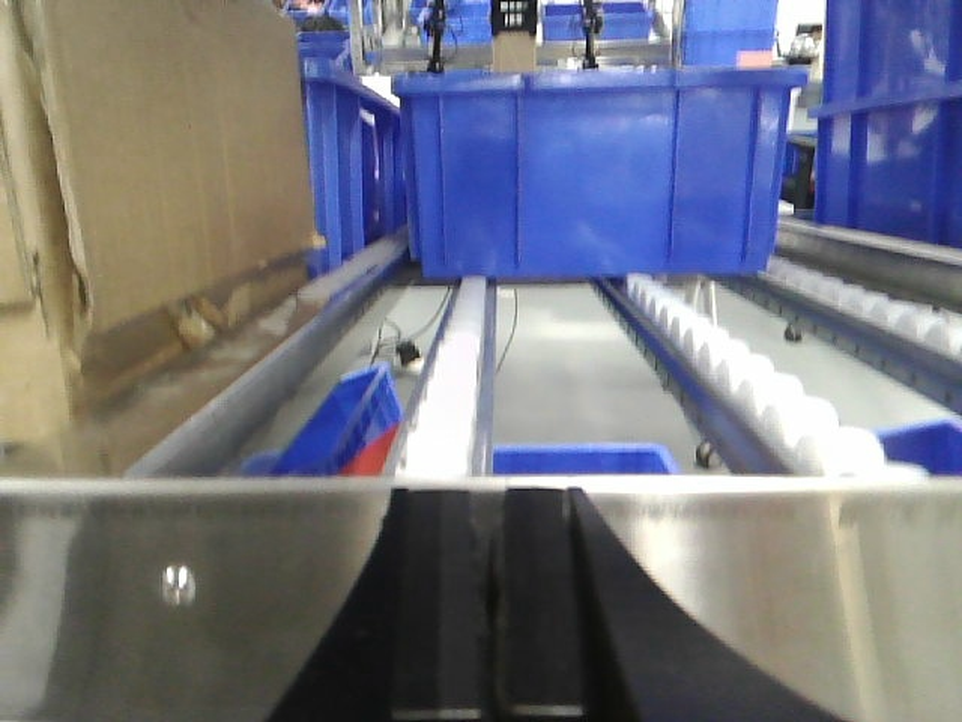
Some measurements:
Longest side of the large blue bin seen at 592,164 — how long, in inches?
13.3 in
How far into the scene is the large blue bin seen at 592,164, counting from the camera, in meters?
0.661 m
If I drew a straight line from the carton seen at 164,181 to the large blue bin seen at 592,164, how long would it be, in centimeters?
42.5 cm
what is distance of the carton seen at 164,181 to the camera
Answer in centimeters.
31.8 cm
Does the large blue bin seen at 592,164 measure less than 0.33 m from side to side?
Yes
